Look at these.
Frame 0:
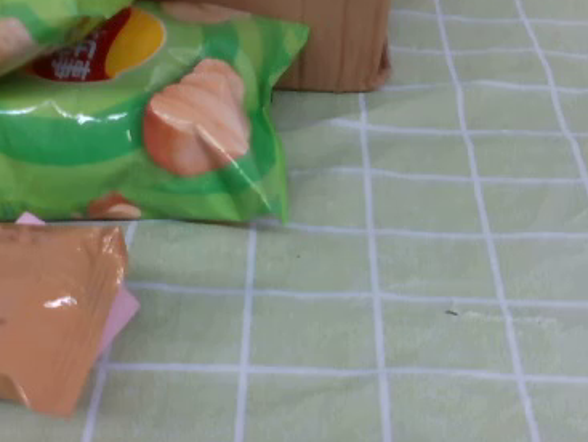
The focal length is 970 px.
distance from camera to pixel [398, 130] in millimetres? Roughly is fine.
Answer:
457mm
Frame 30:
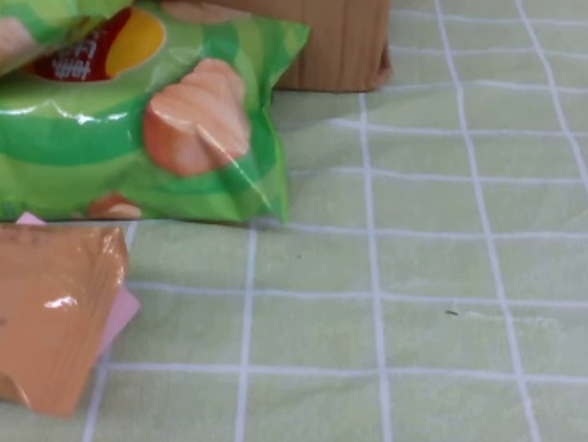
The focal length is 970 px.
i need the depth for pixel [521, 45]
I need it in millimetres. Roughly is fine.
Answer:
528mm
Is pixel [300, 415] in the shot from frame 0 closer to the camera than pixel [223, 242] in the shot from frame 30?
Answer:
yes
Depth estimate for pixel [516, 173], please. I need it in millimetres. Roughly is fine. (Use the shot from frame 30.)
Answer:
433mm
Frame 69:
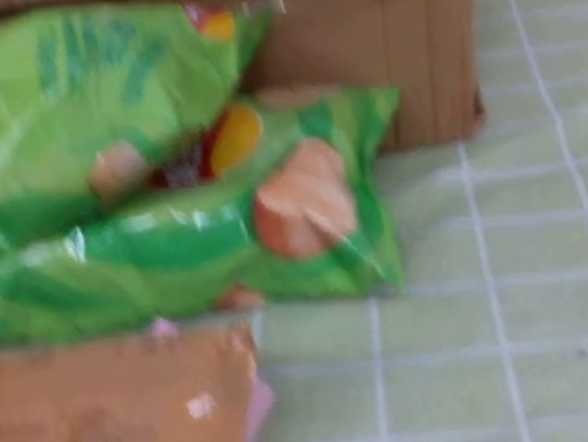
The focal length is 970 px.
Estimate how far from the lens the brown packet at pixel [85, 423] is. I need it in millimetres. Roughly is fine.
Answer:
311mm
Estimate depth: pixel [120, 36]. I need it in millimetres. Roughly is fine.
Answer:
361mm
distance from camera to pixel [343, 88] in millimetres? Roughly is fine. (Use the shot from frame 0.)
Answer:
481mm
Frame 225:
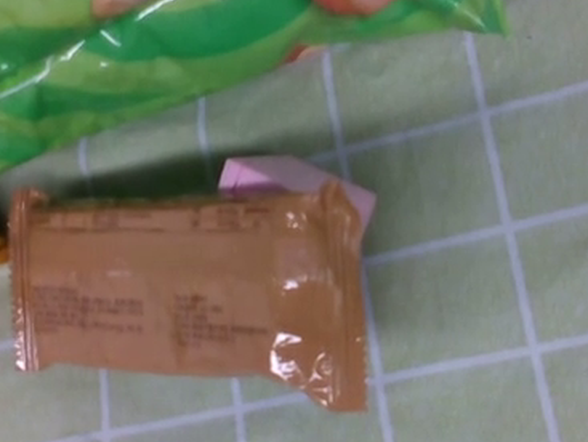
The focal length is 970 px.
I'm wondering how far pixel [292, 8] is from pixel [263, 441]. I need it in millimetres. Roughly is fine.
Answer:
134mm
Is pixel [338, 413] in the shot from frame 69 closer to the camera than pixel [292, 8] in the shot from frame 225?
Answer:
no
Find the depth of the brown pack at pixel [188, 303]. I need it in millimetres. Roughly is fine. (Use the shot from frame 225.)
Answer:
281mm
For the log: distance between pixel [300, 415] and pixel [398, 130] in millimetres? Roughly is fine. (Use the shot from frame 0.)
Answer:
183mm
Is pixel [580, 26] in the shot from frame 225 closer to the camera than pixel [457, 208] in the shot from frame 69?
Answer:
yes
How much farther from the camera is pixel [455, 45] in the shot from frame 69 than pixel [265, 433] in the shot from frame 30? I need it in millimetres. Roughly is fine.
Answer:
145mm
